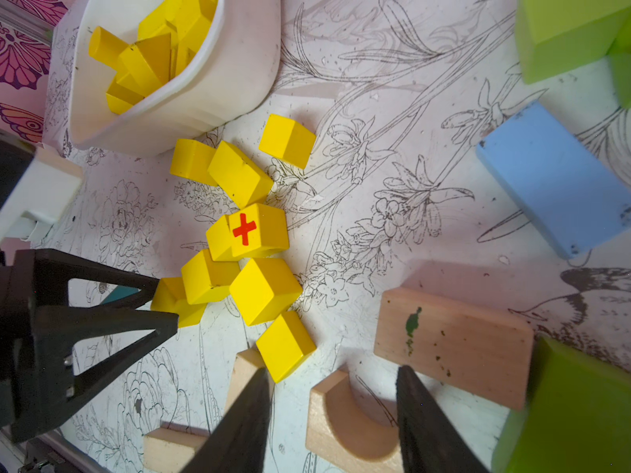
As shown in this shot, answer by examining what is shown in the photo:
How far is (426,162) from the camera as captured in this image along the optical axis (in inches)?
5.87

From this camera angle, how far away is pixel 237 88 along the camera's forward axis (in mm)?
196

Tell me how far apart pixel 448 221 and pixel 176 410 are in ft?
0.918

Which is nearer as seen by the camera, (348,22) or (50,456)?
(348,22)

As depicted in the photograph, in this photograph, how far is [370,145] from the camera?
0.556ft

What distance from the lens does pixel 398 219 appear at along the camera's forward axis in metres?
0.156

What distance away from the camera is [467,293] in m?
0.133

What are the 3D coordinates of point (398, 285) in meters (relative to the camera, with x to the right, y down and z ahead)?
(0.049, 0.026, 0.153)

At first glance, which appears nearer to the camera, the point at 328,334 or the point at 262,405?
the point at 262,405

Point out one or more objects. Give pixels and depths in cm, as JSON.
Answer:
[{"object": "tan arch block", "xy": [341, 426], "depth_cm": 14.1}]

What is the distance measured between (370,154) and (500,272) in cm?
9.6

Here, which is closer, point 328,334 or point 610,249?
point 610,249

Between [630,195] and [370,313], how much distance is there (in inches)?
4.85

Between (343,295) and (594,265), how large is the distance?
0.123 m

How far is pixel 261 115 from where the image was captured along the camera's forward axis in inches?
8.94

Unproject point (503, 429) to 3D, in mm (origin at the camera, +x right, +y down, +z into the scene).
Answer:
(87, 83, 120)

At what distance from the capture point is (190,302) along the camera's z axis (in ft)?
0.679

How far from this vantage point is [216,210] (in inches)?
9.79
